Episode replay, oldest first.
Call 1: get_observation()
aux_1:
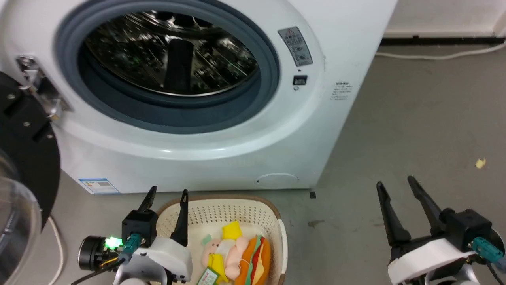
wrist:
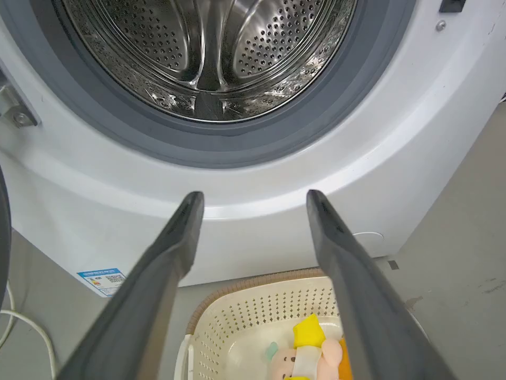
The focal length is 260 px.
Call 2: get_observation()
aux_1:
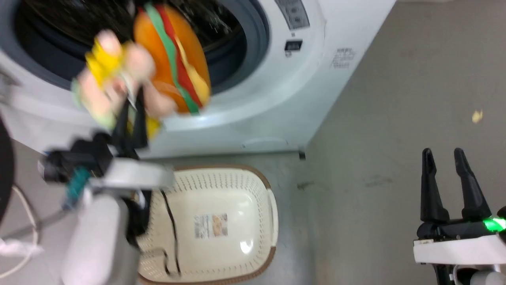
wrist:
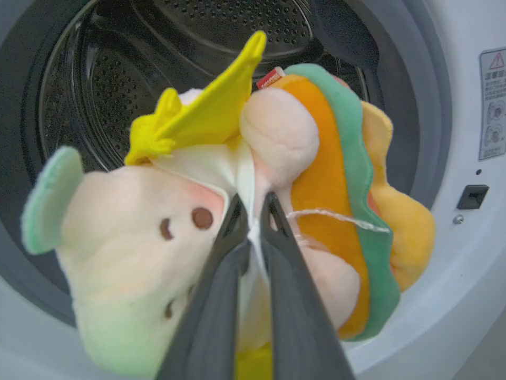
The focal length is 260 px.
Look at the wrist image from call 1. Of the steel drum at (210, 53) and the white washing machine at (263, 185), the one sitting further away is the steel drum.
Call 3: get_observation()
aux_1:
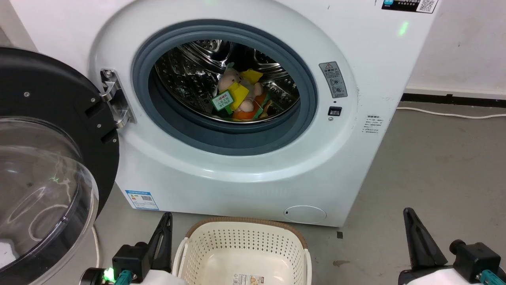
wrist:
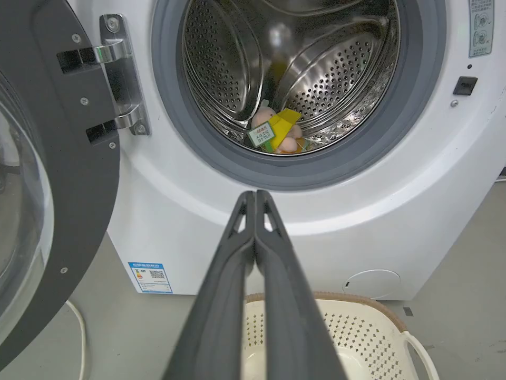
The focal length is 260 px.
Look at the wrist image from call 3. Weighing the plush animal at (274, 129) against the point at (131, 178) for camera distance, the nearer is the point at (131, 178).
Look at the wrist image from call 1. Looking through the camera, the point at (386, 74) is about 26 centimeters away.
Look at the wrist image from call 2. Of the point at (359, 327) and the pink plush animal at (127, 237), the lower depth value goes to the pink plush animal at (127, 237).
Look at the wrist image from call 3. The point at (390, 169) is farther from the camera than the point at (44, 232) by 16 centimeters.
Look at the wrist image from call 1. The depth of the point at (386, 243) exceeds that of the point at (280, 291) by 7 centimeters.
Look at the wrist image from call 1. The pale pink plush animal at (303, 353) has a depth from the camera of 40 centimeters.
